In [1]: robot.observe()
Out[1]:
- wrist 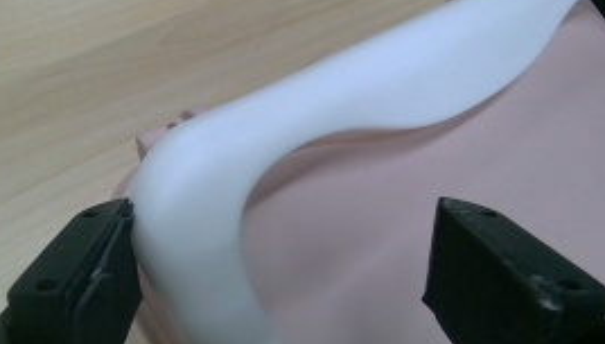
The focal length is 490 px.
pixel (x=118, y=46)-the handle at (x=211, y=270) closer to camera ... the handle at (x=211, y=270)
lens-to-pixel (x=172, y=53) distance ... 30.3 cm
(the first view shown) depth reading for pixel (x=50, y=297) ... 6.2 cm
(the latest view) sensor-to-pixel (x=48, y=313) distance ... 6.3 cm
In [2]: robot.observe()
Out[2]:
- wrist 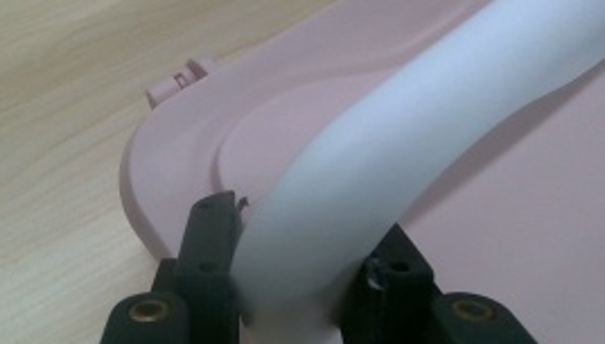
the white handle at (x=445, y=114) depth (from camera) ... 8.0 cm
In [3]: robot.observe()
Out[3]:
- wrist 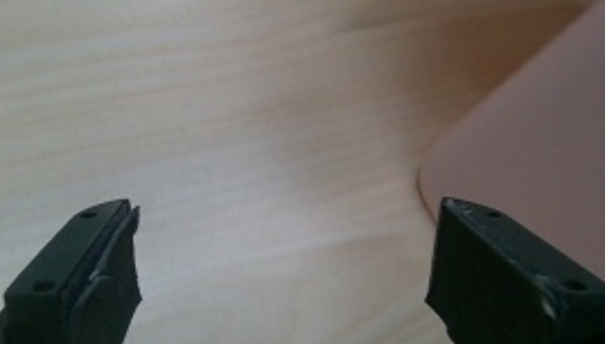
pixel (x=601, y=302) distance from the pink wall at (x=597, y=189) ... 9.3 cm
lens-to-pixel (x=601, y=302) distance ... 7.1 cm
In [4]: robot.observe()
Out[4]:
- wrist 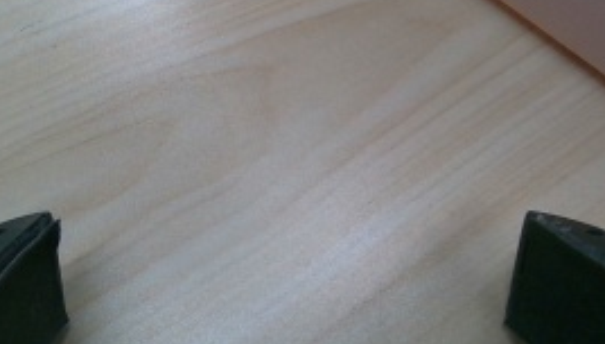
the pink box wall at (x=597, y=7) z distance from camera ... 13.2 cm
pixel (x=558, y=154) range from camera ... 12.8 cm
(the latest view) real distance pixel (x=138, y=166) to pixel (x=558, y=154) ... 10.2 cm
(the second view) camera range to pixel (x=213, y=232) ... 8.9 cm
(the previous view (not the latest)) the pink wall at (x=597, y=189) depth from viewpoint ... 15.2 cm
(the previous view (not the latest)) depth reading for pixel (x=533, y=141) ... 16.9 cm
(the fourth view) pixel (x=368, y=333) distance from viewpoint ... 9.9 cm
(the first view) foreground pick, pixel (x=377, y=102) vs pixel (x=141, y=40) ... pixel (x=377, y=102)
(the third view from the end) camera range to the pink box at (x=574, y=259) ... 14.6 cm
